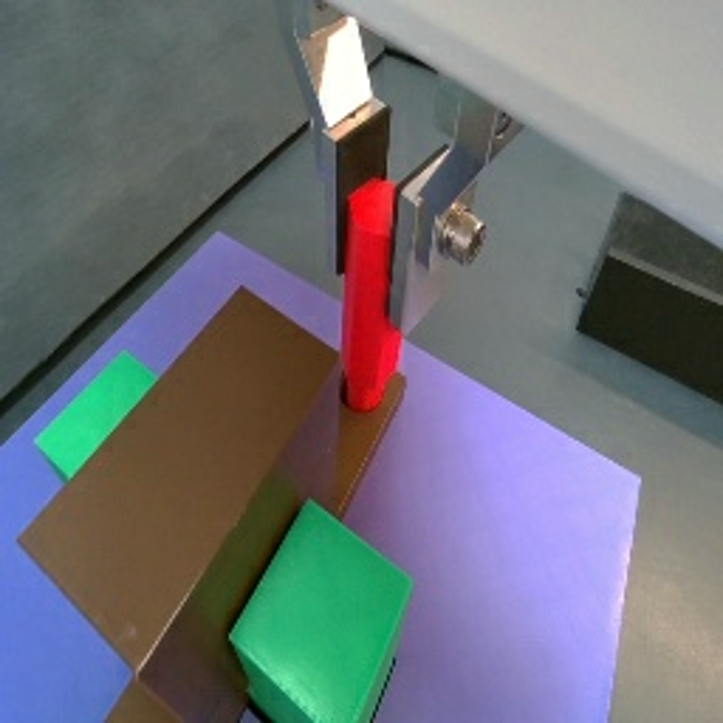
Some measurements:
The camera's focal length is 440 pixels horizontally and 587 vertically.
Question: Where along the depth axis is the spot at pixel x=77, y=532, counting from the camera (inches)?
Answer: It's about 3.2 in away.

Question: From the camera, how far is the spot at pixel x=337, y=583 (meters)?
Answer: Roughly 0.102 m from the viewpoint.

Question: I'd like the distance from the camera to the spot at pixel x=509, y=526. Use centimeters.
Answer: It's about 16.8 cm away.

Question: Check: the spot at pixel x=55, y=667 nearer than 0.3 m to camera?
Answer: Yes.

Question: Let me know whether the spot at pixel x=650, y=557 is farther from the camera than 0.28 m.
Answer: No.

